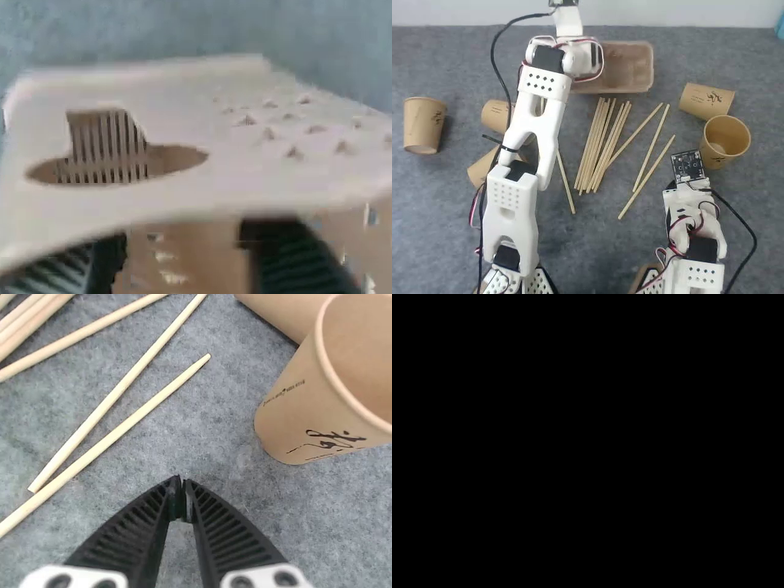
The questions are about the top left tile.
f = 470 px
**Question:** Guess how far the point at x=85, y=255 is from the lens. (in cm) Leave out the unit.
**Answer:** 10.3

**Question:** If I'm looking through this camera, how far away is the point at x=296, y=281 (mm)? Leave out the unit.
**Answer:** 98

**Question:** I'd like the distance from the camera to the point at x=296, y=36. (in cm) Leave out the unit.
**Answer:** 24.6

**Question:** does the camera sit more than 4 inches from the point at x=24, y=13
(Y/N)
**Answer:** Y.

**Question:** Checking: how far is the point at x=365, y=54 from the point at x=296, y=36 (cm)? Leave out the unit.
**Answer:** 4.0

